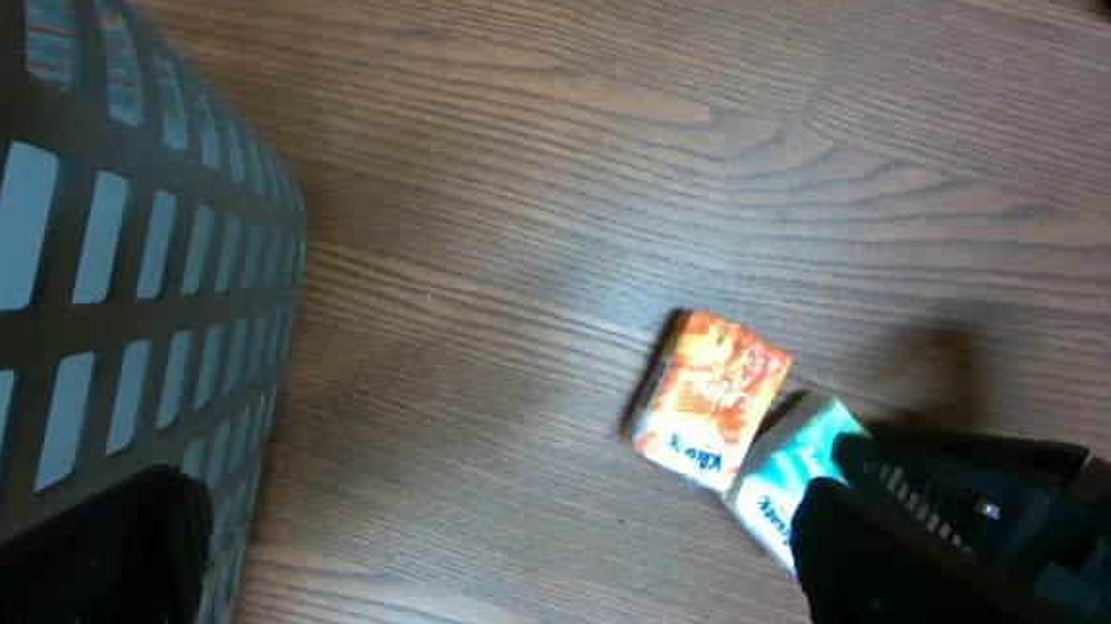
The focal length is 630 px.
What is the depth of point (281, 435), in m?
0.336
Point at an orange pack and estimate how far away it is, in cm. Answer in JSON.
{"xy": [717, 375], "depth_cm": 30.3}
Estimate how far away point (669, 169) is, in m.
0.331
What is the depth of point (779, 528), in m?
0.303
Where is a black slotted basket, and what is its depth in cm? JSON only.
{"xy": [91, 203], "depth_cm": 11.7}
